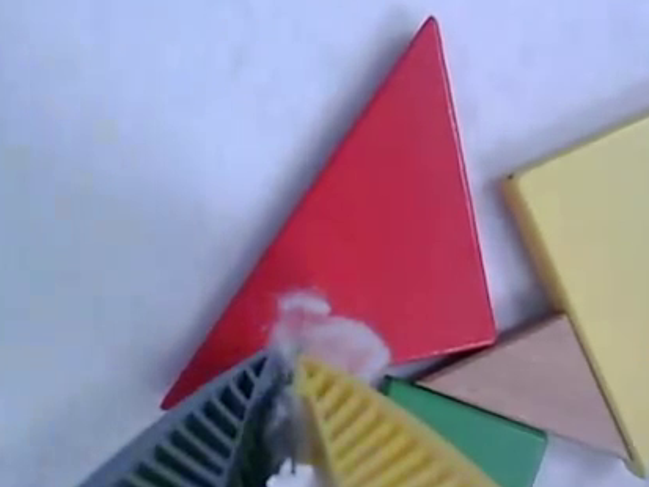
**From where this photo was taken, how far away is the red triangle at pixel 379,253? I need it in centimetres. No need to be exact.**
14 cm

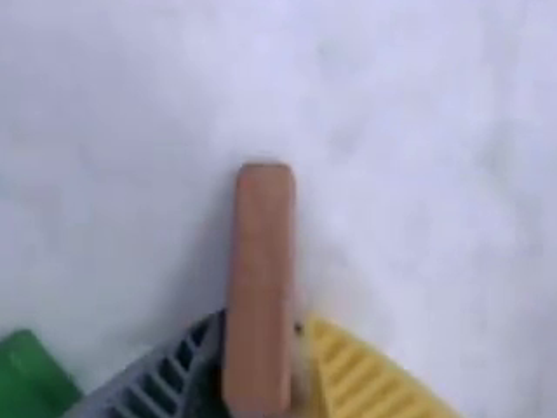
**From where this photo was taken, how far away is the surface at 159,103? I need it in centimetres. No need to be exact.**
11 cm

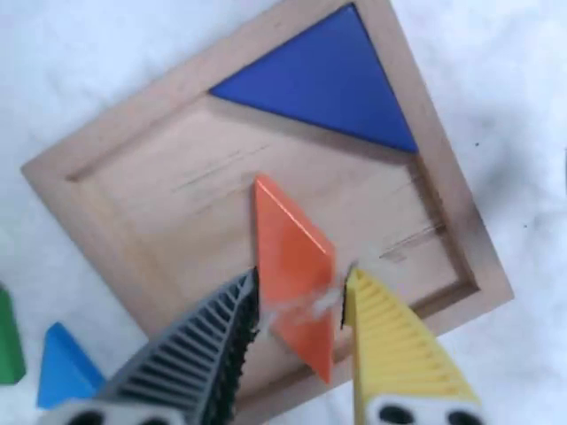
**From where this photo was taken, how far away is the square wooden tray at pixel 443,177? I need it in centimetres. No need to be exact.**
13 cm

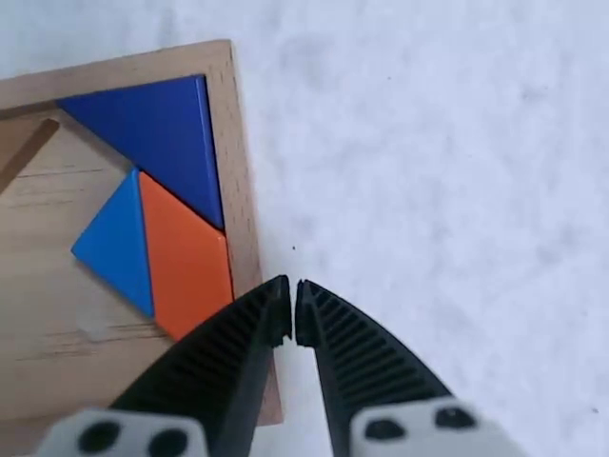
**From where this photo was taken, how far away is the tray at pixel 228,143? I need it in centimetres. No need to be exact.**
13 cm

